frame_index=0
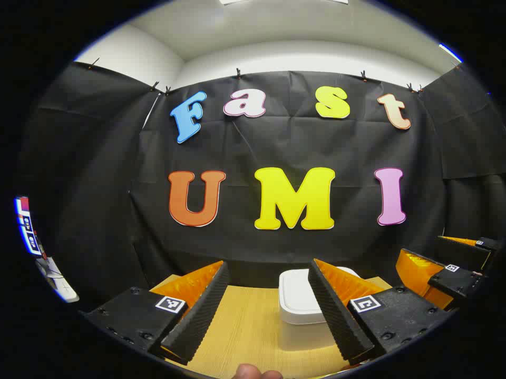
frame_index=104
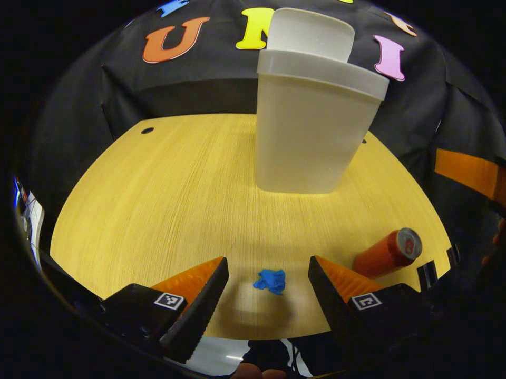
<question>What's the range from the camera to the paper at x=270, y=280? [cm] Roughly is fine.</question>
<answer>19 centimeters</answer>
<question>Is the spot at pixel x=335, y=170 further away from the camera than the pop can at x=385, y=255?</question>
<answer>Yes</answer>
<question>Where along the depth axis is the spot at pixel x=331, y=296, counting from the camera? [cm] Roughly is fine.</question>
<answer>8 centimeters</answer>
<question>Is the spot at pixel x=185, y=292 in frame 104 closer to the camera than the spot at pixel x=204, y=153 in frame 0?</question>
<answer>Yes</answer>
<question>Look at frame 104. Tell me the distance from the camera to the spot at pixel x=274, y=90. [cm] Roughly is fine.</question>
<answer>16 centimeters</answer>
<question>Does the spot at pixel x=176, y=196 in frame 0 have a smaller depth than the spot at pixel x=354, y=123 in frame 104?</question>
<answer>No</answer>
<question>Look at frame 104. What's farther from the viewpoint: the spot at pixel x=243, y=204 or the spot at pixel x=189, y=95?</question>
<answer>The spot at pixel x=189, y=95</answer>
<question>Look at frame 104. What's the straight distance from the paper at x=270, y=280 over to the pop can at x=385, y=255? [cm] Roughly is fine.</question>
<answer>15 centimeters</answer>
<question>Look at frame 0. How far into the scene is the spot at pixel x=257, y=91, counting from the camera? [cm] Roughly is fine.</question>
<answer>72 centimeters</answer>
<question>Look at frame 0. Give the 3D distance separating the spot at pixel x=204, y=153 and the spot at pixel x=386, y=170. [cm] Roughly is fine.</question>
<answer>84 centimeters</answer>
